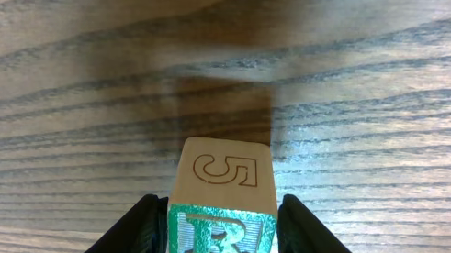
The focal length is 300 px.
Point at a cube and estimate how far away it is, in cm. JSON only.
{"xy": [222, 203], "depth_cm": 8.2}
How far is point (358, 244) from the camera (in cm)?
12.4
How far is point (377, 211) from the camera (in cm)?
11.4
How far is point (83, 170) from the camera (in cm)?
11.9
